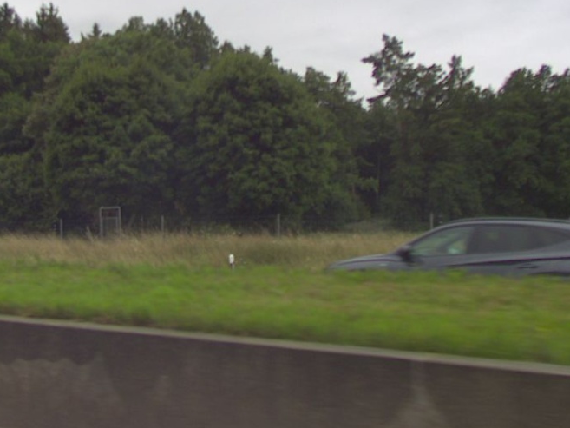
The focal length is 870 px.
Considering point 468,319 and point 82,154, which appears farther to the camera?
point 82,154

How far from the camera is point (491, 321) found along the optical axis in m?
4.68

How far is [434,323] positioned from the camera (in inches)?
183

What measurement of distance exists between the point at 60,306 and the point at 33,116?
5888 cm

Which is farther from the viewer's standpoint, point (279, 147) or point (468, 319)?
point (279, 147)

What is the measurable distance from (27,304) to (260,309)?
1605 mm

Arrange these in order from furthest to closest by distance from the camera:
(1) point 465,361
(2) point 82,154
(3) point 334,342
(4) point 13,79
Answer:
(4) point 13,79
(2) point 82,154
(3) point 334,342
(1) point 465,361

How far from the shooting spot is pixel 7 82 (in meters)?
62.2

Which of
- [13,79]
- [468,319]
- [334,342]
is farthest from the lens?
[13,79]

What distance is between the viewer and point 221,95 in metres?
42.0

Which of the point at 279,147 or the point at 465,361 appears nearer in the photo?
the point at 465,361

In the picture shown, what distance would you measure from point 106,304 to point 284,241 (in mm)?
26405

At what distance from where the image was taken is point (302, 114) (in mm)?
42260

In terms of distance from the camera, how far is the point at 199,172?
1624 inches

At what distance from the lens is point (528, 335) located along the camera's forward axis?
3778mm

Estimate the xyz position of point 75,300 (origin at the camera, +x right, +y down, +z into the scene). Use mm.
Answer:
(-1397, 569, 5673)

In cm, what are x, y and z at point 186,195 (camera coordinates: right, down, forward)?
(-481, -87, 4248)

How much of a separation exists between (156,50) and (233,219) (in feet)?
61.7

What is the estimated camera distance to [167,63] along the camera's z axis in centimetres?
5743

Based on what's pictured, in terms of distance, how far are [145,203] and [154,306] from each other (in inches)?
1468

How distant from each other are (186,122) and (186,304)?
1484 inches

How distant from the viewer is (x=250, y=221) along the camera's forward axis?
43.3 metres

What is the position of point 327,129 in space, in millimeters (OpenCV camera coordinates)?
(1936, -4015, 43531)
